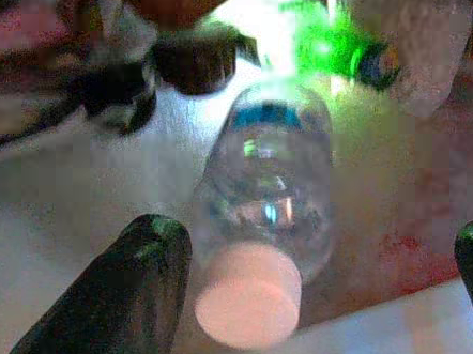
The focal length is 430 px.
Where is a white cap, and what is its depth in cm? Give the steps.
Pixel: (248, 299)
Opposite edges: (202, 291), (299, 300)
Apparent size = √((299 - 202)² + (300 - 291)²) = 97 px
Actual size ≈ 2.3 cm
Depth = focal length × actual size / apparent size = 430 × 2.3 / 97 = 10.2 cm
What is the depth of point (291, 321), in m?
0.10
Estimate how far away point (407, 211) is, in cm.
20.0
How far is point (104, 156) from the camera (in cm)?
26.8
